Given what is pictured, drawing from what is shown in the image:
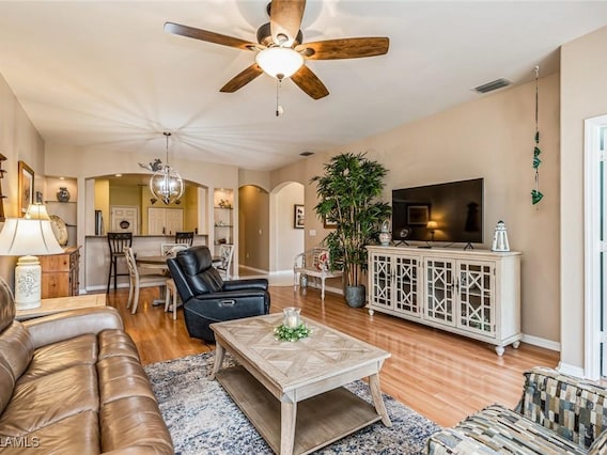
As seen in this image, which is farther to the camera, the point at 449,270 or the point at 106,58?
the point at 449,270

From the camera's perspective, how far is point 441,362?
2.90m

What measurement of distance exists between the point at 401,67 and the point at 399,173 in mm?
1975

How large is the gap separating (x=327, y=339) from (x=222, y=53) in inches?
96.0

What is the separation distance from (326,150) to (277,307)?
119 inches

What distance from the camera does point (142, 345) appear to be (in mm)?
3358

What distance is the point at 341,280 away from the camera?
5955 mm

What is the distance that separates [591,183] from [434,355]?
6.42ft

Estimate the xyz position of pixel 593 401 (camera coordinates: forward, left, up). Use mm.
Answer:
(1237, -1128, -674)

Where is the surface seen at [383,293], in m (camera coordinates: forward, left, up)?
(4.39, -1.09, -0.90)

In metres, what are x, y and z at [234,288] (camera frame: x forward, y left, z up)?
(3.77, 0.80, -0.72)

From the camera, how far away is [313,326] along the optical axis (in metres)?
2.45

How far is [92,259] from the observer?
6.41 meters

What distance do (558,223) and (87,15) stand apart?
4.30 meters

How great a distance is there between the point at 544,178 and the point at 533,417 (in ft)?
8.70

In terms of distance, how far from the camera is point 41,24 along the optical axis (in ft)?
7.74

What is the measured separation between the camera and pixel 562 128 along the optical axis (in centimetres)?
267

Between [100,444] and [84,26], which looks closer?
[100,444]

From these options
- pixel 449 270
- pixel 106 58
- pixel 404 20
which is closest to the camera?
pixel 404 20

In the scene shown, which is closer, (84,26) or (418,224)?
(84,26)

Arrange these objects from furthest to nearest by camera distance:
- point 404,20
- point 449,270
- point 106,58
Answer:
point 449,270 → point 106,58 → point 404,20

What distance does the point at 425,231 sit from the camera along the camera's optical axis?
4099mm

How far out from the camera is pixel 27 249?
243cm
